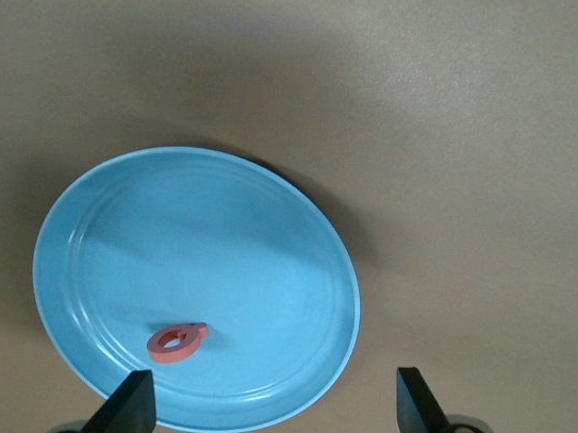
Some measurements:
The z-distance from the camera to the spot at (230, 352) is 0.279m.
Relative to the camera, the spot at (163, 32) sits at a depth of 0.218m.
Seen from the camera, the spot at (401, 154) lies at a depth of 0.229m.
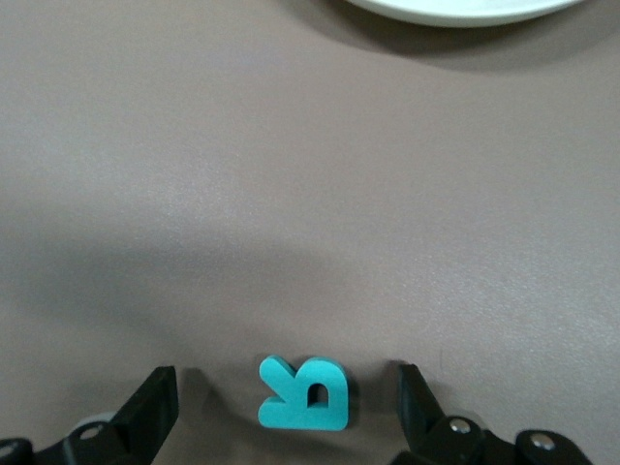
The z-distance from the camera to the spot at (596, 311) is 0.146m.
Relative to the camera, the spot at (61, 98) sits at a depth of 0.179m.
Seen from the camera, the spot at (273, 158) lies at a depth of 0.165m.
